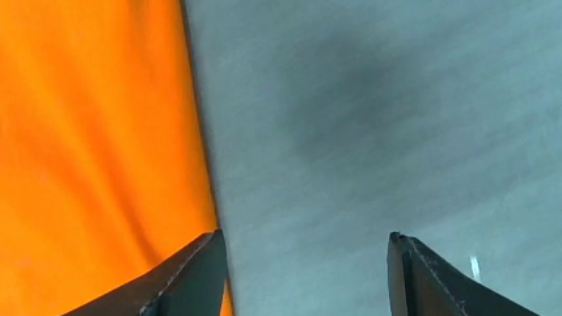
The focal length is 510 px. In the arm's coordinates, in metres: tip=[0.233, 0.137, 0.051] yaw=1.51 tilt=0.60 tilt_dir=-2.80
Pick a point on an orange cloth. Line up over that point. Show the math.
Orange cloth: pixel (50, 176)
Where the gripper would land: (336, 205)
Offset right in the picture: about -0.111 m
Offset up in the picture: about 0.005 m
Picture right, in the arm's axes = (cos(yaw), sin(yaw)) = (cos(1.51), sin(1.51)) = (0.061, 0.998)
Picture up, in the arm's axes = (-sin(yaw), cos(yaw)) = (-0.998, 0.061)
Move = offset right * picture right + offset up * picture up = -0.111 * (0.061, 0.998) + 0.005 * (-0.998, 0.061) = (-0.012, -0.110) m
New position = tip + move = (0.233, 0.137) + (-0.012, -0.110) = (0.221, 0.027) m
Length of the move = sqrt((-0.012)^2 + (-0.110)^2) = 0.111 m
Lined up before the move (within 0.02 m)? 0.111 >= 0.02, so no
